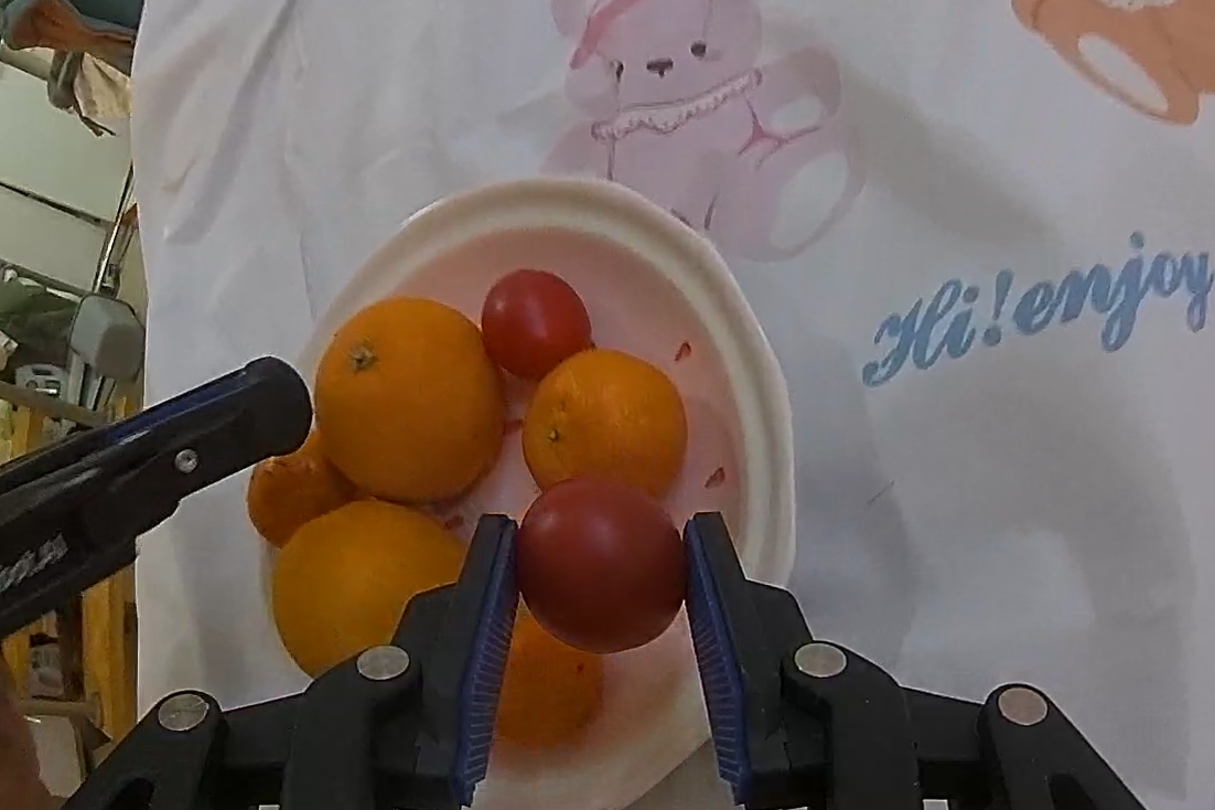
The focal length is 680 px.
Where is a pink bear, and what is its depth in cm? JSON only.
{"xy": [694, 92], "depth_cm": 20.3}
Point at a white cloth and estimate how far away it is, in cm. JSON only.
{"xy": [1066, 509], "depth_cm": 11.7}
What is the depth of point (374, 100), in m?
0.282
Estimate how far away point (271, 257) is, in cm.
28.7
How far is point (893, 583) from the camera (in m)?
0.140
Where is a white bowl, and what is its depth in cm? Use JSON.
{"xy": [760, 358], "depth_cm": 15.5}
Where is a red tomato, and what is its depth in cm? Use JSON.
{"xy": [538, 322], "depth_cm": 19.1}
